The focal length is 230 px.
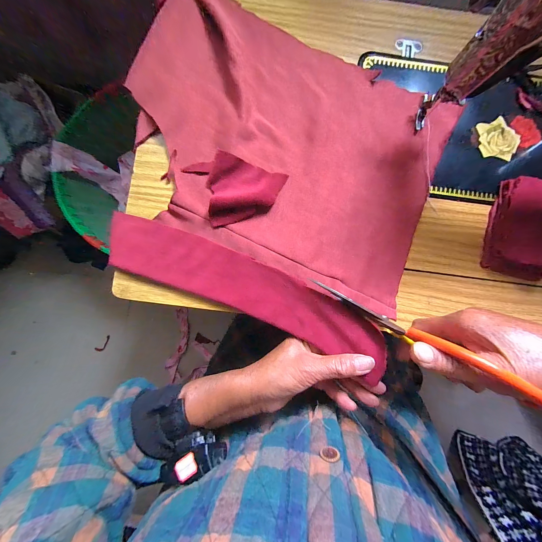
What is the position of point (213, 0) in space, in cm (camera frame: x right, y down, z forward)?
(-6.7, -31.6, 26.8)

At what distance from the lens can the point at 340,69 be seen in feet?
0.937

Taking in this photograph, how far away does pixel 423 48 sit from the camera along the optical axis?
299 mm

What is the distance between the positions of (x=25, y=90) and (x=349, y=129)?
0.854 meters

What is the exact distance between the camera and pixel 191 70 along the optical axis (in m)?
0.271

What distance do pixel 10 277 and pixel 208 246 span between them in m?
1.352

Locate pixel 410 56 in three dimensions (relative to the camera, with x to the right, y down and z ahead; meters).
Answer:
(0.182, -0.279, 0.299)

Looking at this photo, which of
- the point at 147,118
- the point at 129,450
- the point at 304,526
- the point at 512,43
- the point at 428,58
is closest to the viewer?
the point at 304,526

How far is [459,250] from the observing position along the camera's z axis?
0.925ft

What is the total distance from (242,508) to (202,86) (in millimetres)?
398

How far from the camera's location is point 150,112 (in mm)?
263

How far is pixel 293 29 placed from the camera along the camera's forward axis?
0.936 ft

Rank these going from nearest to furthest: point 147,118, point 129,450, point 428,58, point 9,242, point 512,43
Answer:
point 512,43, point 129,450, point 147,118, point 428,58, point 9,242

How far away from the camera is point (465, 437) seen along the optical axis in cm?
93.6

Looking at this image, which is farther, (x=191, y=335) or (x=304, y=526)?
(x=191, y=335)

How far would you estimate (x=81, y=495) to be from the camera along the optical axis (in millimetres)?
190

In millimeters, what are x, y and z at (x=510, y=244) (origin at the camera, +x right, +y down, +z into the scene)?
(279, -31, 268)

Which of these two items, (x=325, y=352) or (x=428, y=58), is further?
(x=428, y=58)

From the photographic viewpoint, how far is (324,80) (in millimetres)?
283

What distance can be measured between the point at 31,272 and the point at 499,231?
1633 millimetres

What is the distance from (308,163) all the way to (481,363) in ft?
0.813

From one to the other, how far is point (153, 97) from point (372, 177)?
10.74 inches

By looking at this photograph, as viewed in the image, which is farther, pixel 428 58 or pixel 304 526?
pixel 428 58
